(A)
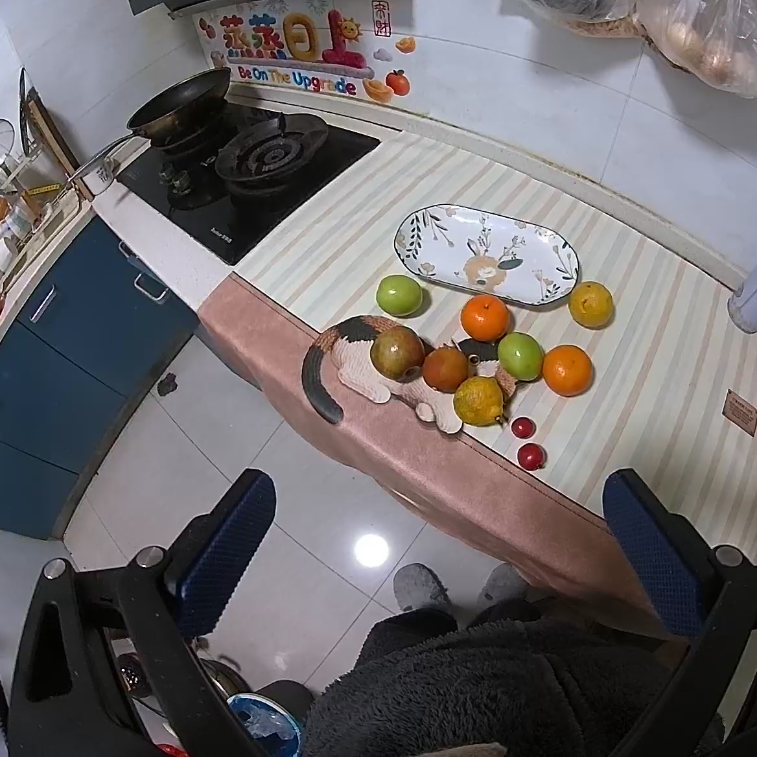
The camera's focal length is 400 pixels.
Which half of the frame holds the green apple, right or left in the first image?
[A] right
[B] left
[A] right
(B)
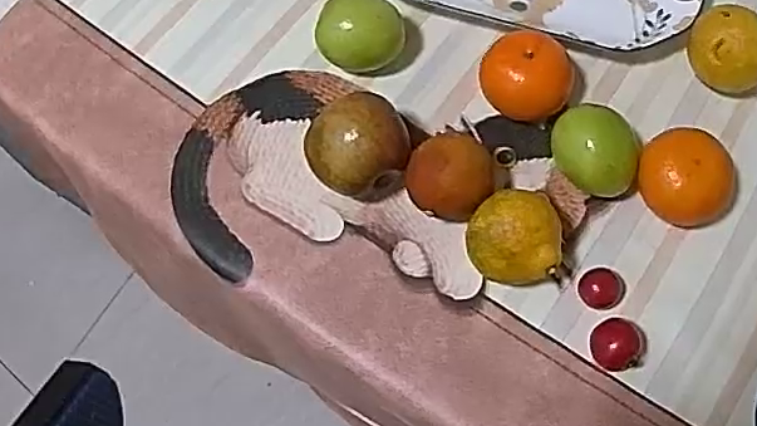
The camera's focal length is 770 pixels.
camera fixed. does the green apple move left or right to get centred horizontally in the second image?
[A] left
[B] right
[A] left
